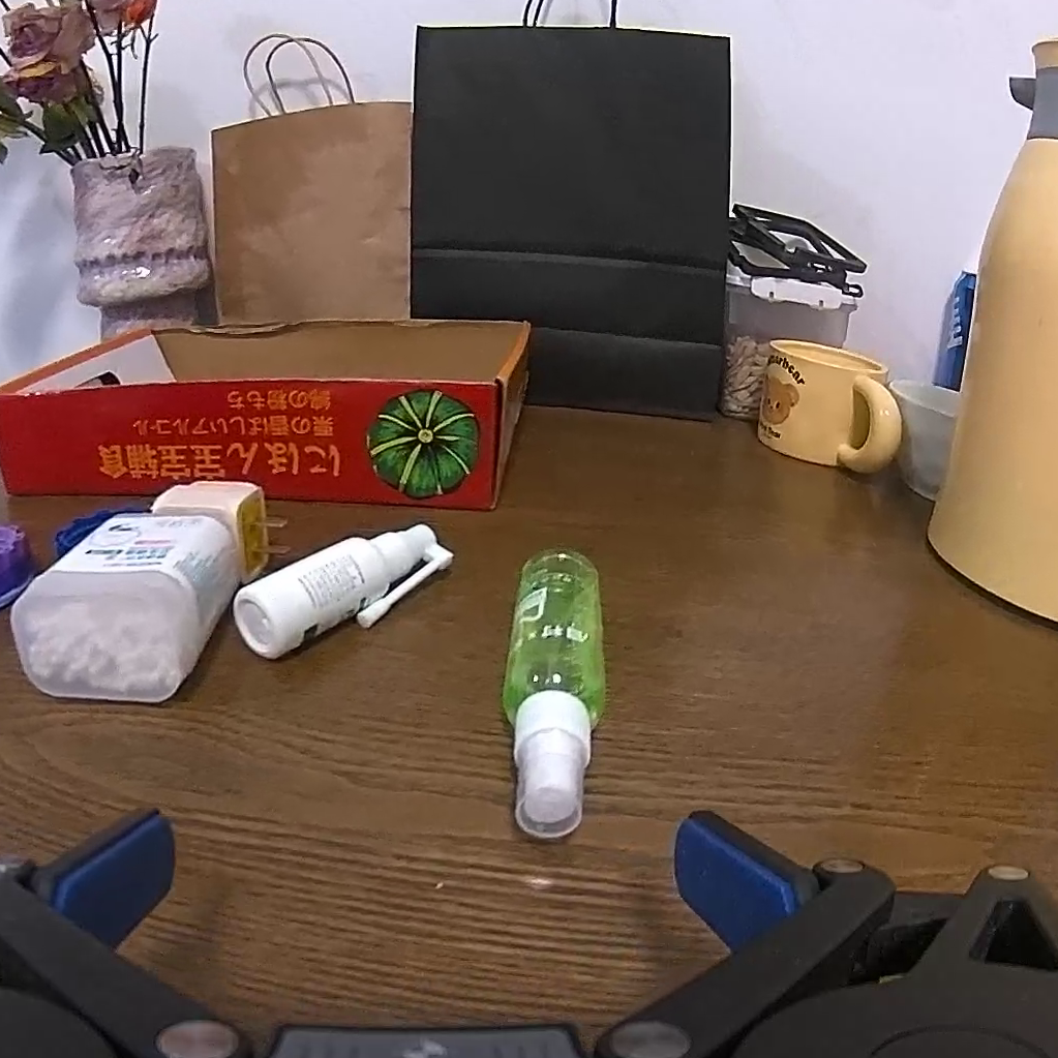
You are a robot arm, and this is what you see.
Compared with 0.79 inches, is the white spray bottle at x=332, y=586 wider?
Yes.
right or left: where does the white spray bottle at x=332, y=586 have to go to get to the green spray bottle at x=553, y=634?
Right.
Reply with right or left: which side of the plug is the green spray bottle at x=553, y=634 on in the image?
Right.
